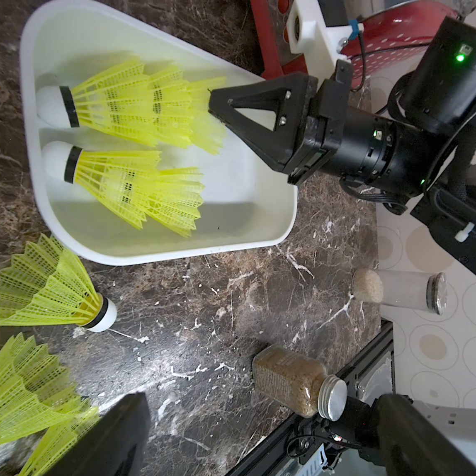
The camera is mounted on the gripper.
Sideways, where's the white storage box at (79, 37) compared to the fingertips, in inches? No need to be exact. 5 inches left.
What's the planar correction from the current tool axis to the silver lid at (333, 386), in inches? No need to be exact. 3 inches right, then 7 inches down.
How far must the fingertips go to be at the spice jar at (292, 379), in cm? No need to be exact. 25 centimetres.
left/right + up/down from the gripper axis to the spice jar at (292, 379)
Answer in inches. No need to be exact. 1 inch right, then 7 inches down.
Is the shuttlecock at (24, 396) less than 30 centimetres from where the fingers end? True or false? True.
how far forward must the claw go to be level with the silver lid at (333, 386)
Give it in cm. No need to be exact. 15 centimetres.
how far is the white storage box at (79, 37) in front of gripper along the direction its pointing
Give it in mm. 168 millimetres.
